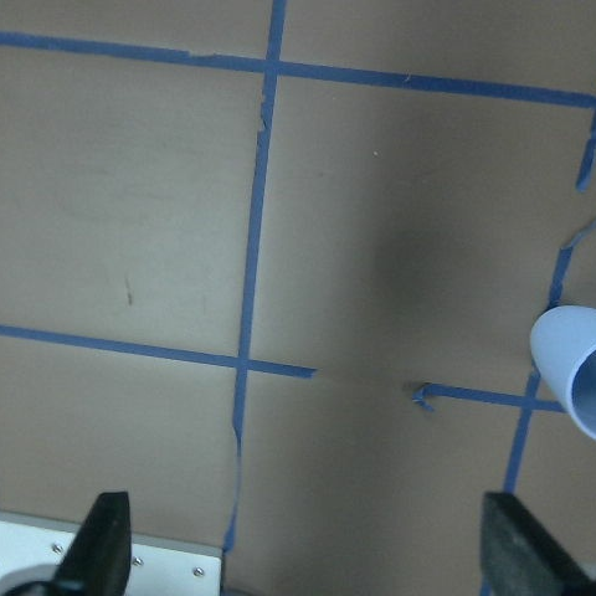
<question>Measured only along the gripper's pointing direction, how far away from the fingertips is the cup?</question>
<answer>20.3 cm</answer>
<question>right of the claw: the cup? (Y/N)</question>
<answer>Y</answer>
